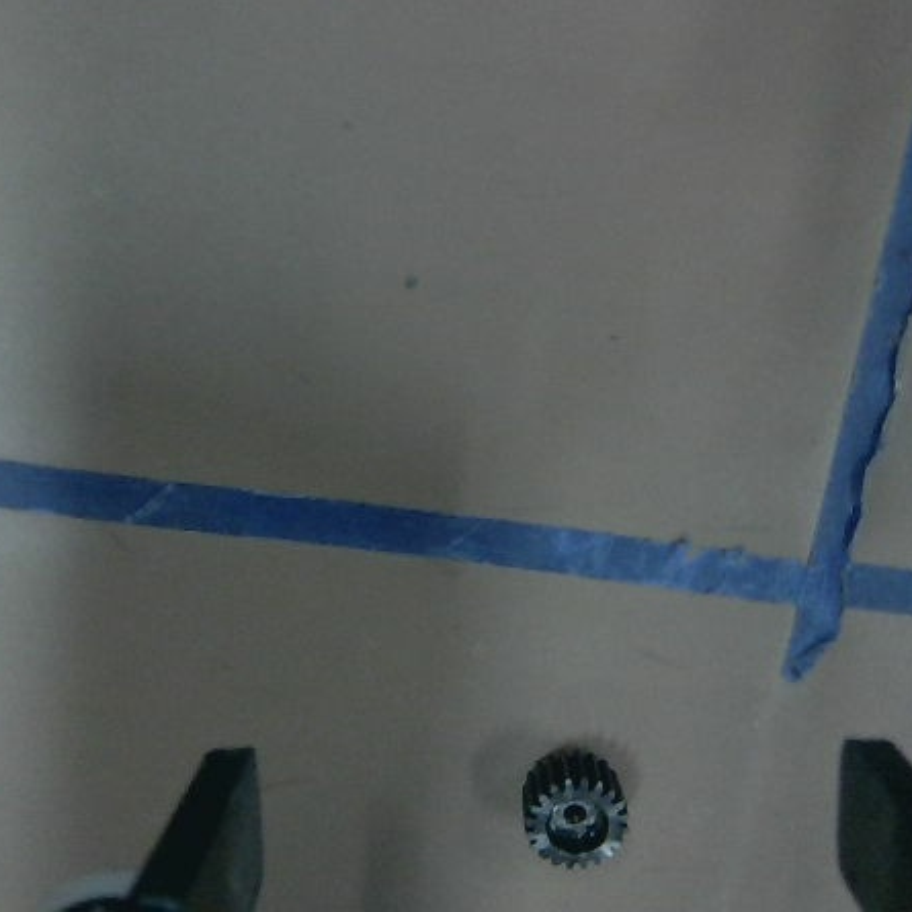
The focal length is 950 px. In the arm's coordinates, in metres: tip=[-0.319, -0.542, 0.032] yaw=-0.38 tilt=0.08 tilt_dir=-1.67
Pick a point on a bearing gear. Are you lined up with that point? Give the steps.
Bearing gear: pixel (574, 808)
Where the gripper would land: (524, 657)
Gap right in the image ≈ 0.011 m
Gap up in the image ≈ -0.032 m
Image right, in the arm's axes = (cos(yaw), sin(yaw)) = (cos(-0.38), sin(-0.38)) = (0.929, -0.371)
Image up, in the arm's axes = (-sin(yaw), cos(yaw)) = (0.371, 0.929)
Move = gap right × image right + gap up × image up = 0.011 × (0.929, -0.371) + (-0.032) × (0.371, 0.929) = (-0.002, -0.034) m
Target = tip + move = (-0.319, -0.542) + (-0.002, -0.034) = (-0.321, -0.576) m
Length of the move = √((-0.002)² + (-0.034)²) = 0.034 m
Lined up (within 0.02 m)? 0.034 ≥ 0.02, so no
